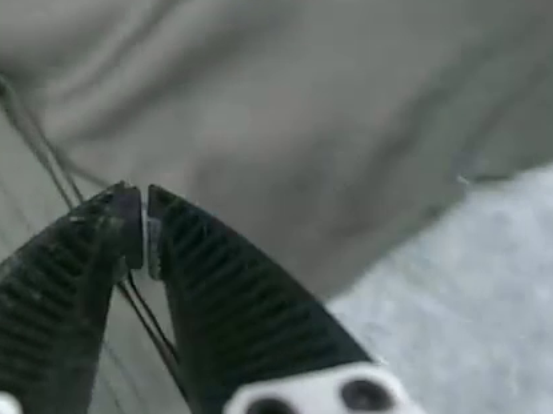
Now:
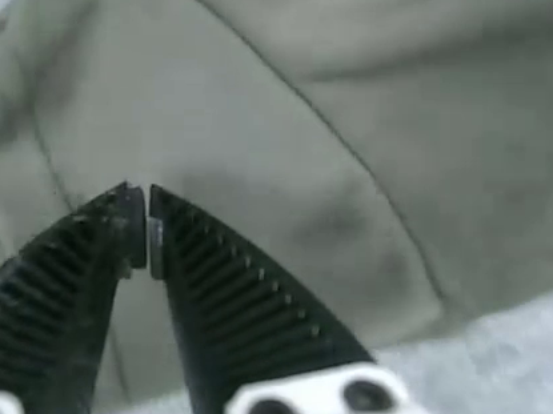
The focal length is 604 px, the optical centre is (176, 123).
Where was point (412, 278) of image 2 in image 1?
hidden
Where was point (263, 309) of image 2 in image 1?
on the gripper
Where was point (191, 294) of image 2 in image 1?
on the gripper
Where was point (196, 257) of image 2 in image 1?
on the gripper
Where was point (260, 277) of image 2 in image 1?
on the gripper
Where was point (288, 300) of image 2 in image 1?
on the gripper
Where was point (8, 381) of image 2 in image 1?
on the gripper
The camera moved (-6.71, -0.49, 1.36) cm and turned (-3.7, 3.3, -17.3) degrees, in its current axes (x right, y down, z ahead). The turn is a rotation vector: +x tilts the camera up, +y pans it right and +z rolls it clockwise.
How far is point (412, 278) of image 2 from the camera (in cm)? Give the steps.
Match in image 1: hidden, so can't triangulate
Estimated depth: about 15.8 cm
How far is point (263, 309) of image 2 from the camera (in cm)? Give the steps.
Match in image 1: it moves with the camera, so can't triangulate
Estimated depth: about 9.5 cm
